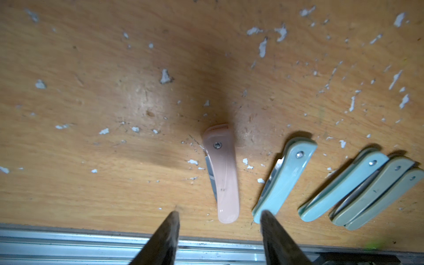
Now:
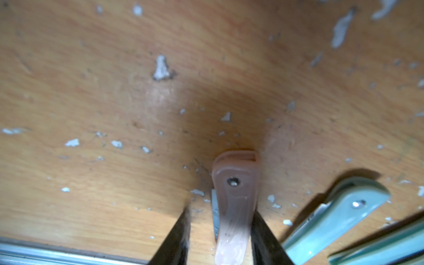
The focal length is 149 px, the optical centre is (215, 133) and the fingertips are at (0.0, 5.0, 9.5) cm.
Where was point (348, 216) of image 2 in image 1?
[296, 165]
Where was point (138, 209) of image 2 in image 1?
[149, 182]
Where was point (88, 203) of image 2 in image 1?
[111, 181]
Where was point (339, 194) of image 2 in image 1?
[287, 150]
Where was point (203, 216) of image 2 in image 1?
[198, 182]
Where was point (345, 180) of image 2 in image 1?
[290, 140]
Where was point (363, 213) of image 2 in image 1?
[304, 161]
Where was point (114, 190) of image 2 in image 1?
[131, 167]
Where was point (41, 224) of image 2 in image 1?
[70, 206]
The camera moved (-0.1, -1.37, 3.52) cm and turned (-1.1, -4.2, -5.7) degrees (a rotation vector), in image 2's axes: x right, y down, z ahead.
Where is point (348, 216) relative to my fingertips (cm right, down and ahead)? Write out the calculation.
In image 1: (296, 165)
Lens distortion: small
Corrected for the turn = (296, 165) rotated by (1.1, 4.2, 5.7) degrees = (307, 172)
Parallax in y = 172 − 216 = -44 px
Pixels from centre = 172 − 133 = 39 px
Depth = (focal length × move down − pixels from centre × move ahead) / parallax = (149 × (-1.37) − 39 × 3.52) / (-44) = (-204.13 − 137.28) / (-44) = -341.41 / (-44) = 7.8 cm
Right of the camera ≈ 6.9 cm
Down from the camera ≈ 4.1 cm
Offset = (right, down, depth) − fingertips = (6.9, 4.1, 7.8) − (0.0, 5.0, 9.5) = (6.9, -0.9, -1.7) cm
Between the fingers? no
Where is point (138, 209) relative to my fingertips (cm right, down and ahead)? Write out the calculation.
In image 1: (149, 182)
Lens distortion: small
Corrected for the turn = (149, 182) rotated by (1.1, 4.2, 5.7) degrees = (158, 171)
Parallax in y = 171 − 209 = -38 px
Pixels from centre = 171 − 133 = 38 px
Depth = (focal length × move down − pixels from centre × move ahead) / parallax = (149 × (-1.37) − 38 × 3.52) / (-38) = (-204.13 − 133.76) / (-38) = -337.89 / (-38) = 8.9 cm
Right of the camera ≈ -4.6 cm
Down from the camera ≈ 4.3 cm
Offset = (right, down, depth) − fingertips = (-4.6, 4.3, 8.9) − (0.0, 5.0, 9.5) = (-4.6, -0.7, -0.6) cm
Between the fingers? maybe
